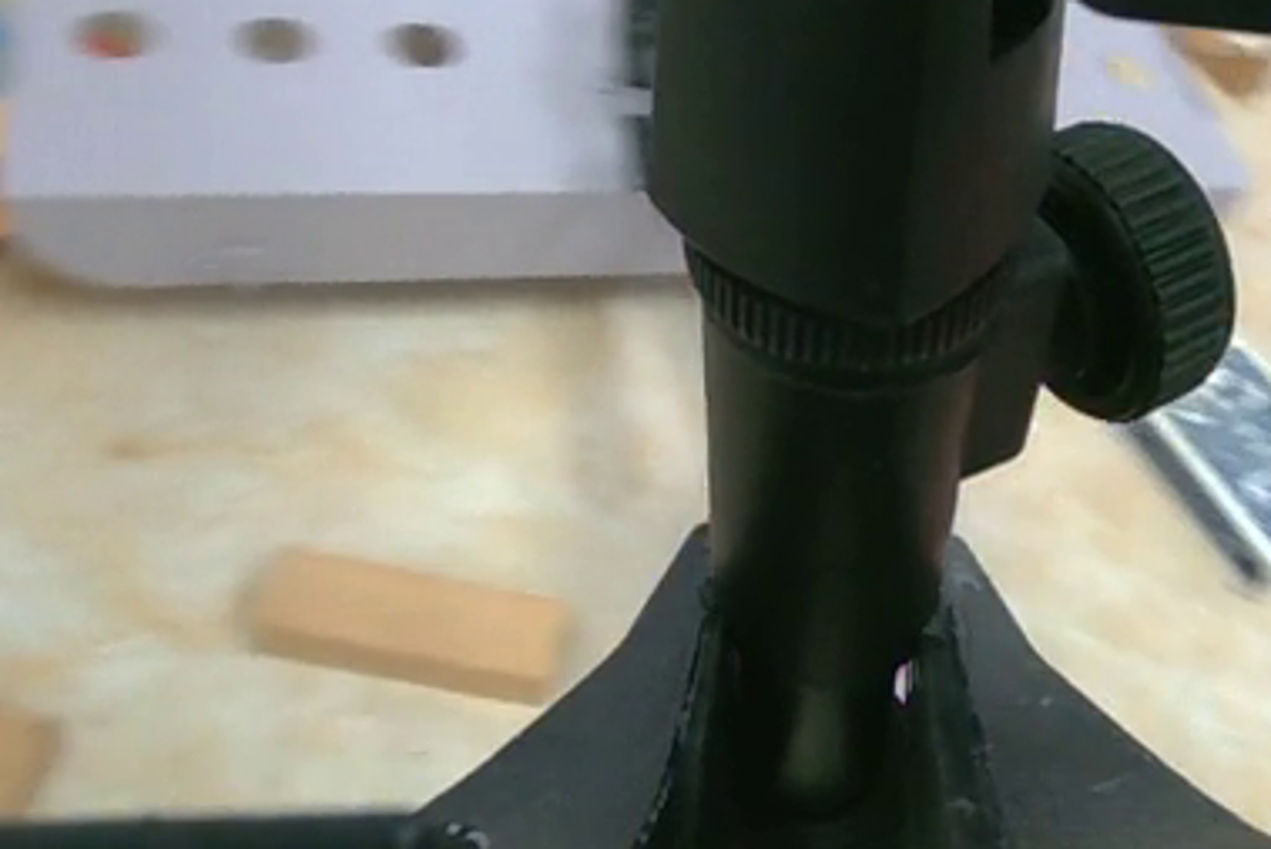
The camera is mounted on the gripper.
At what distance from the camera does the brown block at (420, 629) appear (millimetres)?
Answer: I'd estimate 376 millimetres.
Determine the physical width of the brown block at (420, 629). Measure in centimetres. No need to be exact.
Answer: Just about 3 centimetres.
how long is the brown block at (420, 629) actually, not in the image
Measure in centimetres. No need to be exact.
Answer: My estimate is 8 centimetres.
